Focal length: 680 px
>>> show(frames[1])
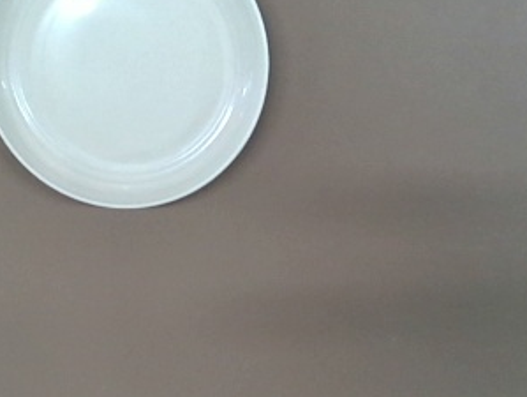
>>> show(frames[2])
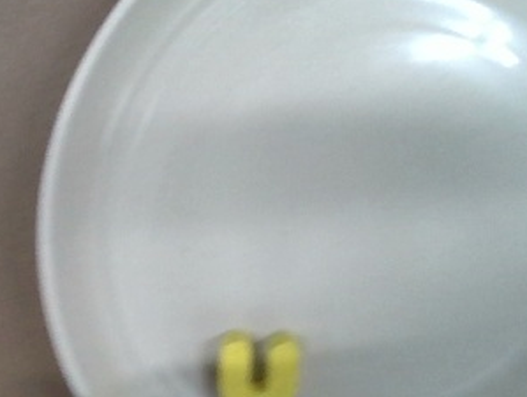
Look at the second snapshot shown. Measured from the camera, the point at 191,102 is 189 millimetres away.
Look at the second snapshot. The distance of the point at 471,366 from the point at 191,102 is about 119 millimetres.
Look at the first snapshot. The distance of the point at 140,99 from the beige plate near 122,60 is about 30 millimetres.
